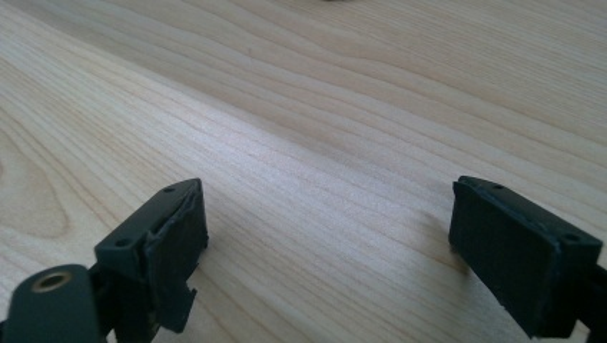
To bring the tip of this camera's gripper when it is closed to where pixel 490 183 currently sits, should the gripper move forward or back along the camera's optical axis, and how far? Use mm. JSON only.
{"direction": "back", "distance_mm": 30}

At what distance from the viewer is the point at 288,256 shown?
0.104 metres

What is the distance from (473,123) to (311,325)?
101 mm

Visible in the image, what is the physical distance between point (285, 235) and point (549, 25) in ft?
0.555

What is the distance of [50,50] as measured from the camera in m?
0.149

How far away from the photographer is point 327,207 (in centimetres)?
11.1

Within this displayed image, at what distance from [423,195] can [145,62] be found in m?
0.136

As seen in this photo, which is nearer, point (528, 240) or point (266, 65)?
point (528, 240)

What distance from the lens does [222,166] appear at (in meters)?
0.119

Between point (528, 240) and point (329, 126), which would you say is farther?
point (329, 126)

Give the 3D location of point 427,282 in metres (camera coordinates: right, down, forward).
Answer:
(0.040, 0.036, 0.100)

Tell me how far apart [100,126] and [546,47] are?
0.675 feet

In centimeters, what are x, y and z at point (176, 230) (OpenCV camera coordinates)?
(-2.9, 1.4, 7.0)

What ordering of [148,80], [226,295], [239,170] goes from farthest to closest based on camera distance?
[148,80] > [239,170] > [226,295]

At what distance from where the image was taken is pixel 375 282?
0.327 ft

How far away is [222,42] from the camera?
0.152m

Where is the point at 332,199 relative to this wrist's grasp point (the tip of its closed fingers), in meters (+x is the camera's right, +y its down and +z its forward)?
(0.002, 0.004, 0.001)

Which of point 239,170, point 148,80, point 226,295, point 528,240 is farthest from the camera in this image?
point 148,80

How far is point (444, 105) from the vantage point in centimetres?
13.3

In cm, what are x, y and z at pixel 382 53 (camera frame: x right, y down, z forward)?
(3.8, -5.6, 14.7)

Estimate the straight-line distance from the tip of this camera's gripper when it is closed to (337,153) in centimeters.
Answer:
1.7

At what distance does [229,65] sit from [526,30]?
14.7cm

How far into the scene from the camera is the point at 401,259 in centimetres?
10.3

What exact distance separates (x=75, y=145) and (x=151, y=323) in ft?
0.318

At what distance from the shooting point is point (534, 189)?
115mm

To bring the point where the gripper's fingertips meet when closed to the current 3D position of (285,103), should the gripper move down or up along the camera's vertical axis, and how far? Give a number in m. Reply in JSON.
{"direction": "up", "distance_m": 0.036}
